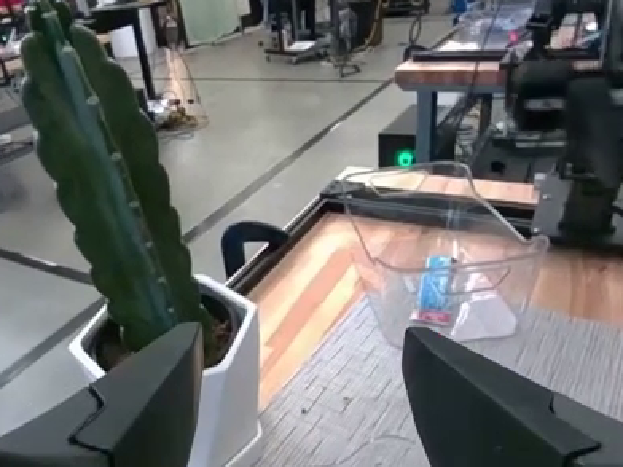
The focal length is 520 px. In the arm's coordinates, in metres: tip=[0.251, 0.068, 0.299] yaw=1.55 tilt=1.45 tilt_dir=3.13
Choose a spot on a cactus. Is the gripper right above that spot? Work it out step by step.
Cactus: pixel (97, 153)
Going straight down, the gripper lands: below the picture
Gap right in the picture ~ -0.107 m
Gap up in the picture ~ 0.199 m
Picture right, in the arm's axes = (cos(yaw), sin(yaw)) = (cos(1.55), sin(1.55)) = (0.021, 1.000)
Picture up, in the arm's axes = (-sin(yaw), cos(yaw)) = (-1.000, 0.021)
Move = gap right * picture right + gap up * picture up = -0.107 * (0.021, 1.000) + 0.199 * (-1.000, 0.021) = (-0.201, -0.103) m
Target = tip + move = (0.251, 0.068) + (-0.201, -0.103) = (0.050, -0.035) m
Distance to move = sqrt((-0.201)**2 + (-0.103)**2) = 0.226 m
Lined up (within 0.02 m)? 0.226 >= 0.02, so no
